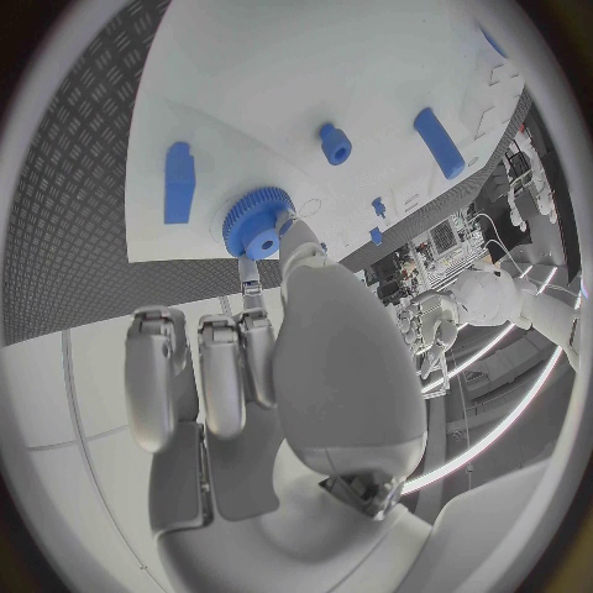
Q1. Range to the small blue peg seen at (335, 141)?
Options: 37 mm | 61 mm
A1. 61 mm

Q2. Range to the flat blue block seen at (178, 182)?
Options: 50 mm | 84 mm
A2. 50 mm

Q3. Range to point (324, 226)?
Options: 199 mm | 326 mm
A3. 199 mm

Q4. Range to point (330, 180)?
Options: 120 mm | 62 mm
A4. 120 mm

Q5. Range to point (145, 252)?
Options: 47 mm | 66 mm | 130 mm | 93 mm
A5. 93 mm

